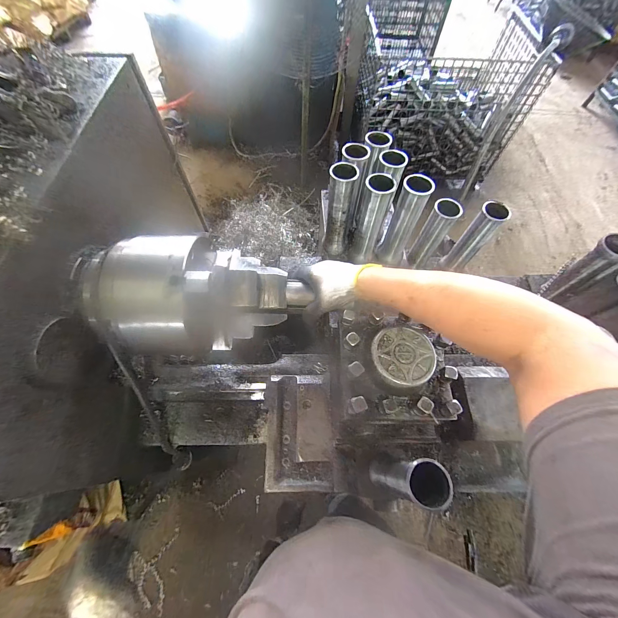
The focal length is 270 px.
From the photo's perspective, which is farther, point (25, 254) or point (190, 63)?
point (190, 63)

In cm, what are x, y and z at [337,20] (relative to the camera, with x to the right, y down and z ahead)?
(16.1, -162.6, 153.8)

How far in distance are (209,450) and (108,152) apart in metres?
1.19

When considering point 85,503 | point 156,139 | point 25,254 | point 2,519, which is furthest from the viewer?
point 85,503

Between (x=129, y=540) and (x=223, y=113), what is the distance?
8.064 ft

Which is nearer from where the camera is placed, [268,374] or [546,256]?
[268,374]

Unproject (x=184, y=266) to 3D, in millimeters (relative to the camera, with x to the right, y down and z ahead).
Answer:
(-180, -61, 395)

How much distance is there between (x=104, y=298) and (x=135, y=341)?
75 mm

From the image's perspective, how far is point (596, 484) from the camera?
164 millimetres

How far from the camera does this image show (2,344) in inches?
12.53

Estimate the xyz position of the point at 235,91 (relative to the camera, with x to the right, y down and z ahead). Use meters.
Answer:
(-0.523, -1.559, 1.953)

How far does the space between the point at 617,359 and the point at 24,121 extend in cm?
76.8

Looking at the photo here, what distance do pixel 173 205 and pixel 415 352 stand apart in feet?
2.41

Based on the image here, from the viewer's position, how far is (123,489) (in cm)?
117.1

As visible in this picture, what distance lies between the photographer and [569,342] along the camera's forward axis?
221 millimetres

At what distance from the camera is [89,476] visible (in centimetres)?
46.6

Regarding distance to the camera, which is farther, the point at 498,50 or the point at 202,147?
the point at 202,147

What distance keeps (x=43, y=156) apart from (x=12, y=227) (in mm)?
147

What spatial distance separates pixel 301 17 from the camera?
1.32 meters

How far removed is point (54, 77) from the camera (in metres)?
0.49

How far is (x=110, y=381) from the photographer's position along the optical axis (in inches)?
19.84

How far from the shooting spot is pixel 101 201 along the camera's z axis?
48.9 cm

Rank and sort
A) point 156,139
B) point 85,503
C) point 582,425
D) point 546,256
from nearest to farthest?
1. point 582,425
2. point 156,139
3. point 85,503
4. point 546,256
